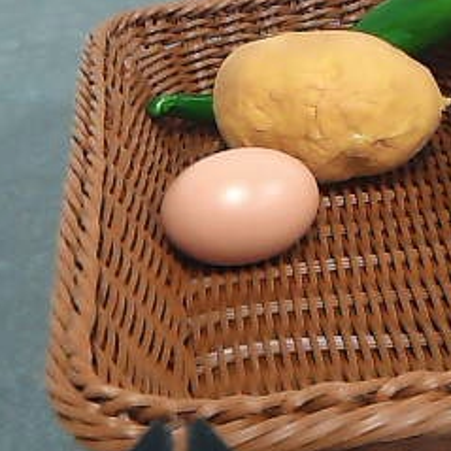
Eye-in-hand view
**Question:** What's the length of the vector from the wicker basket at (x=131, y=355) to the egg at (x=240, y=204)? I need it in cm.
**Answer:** approximately 8.1 centimetres

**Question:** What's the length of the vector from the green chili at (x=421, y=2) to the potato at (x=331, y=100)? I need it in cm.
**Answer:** approximately 8.6 centimetres

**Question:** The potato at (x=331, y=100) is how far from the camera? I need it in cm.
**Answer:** approximately 33.3 centimetres

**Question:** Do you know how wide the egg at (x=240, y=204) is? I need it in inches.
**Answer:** approximately 1.7 inches

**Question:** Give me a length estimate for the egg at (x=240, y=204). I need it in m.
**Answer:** approximately 0.060 metres

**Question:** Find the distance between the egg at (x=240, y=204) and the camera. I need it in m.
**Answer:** approximately 0.310 metres

